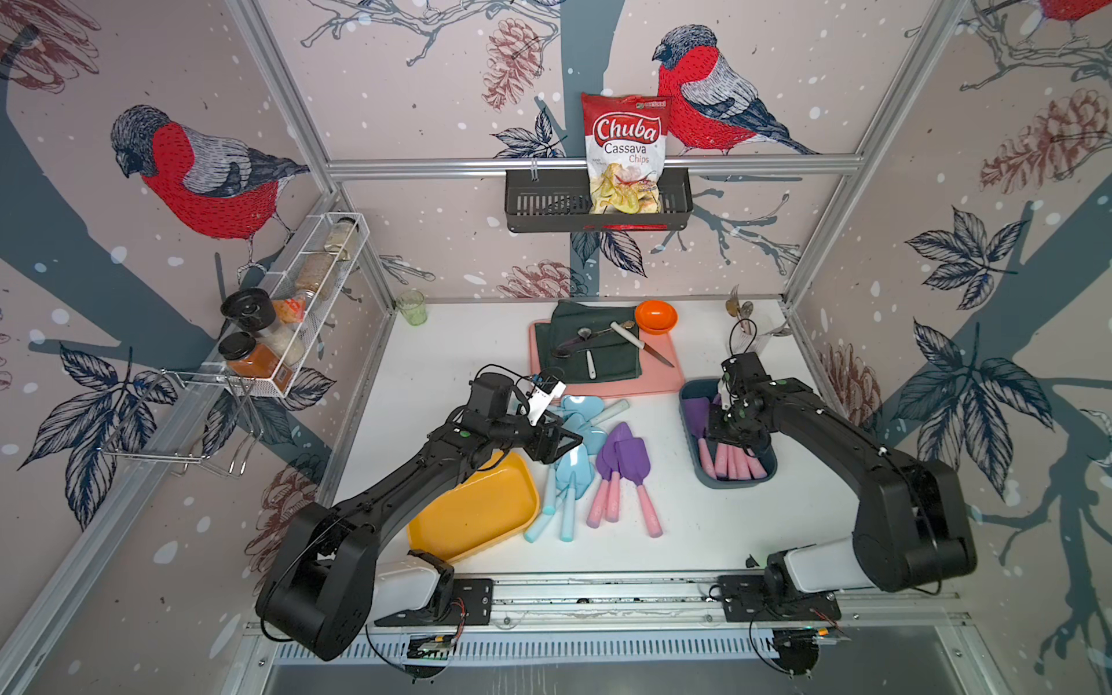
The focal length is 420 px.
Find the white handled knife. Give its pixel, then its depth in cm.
(617, 328), 114.0 cm
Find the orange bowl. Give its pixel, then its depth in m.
(651, 316), 1.128 m
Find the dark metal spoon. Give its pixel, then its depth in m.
(563, 350), 1.102 m
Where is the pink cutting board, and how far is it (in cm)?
(662, 371), 106.7 cm
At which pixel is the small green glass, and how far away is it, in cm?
(411, 303), 118.6 cm
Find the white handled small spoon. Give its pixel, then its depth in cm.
(591, 365), 107.1 cm
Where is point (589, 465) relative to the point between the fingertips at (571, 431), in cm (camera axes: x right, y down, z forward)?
3.9, 9.1, 8.3
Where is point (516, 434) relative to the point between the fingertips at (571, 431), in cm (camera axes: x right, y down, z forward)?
-9.4, -1.8, -9.5
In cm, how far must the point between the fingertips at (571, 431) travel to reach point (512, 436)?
14.1
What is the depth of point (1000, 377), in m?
0.669
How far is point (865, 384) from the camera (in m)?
0.973
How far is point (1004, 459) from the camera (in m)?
0.667
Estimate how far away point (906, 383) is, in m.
0.856
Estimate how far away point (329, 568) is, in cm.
47.2
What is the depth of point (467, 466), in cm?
60.7
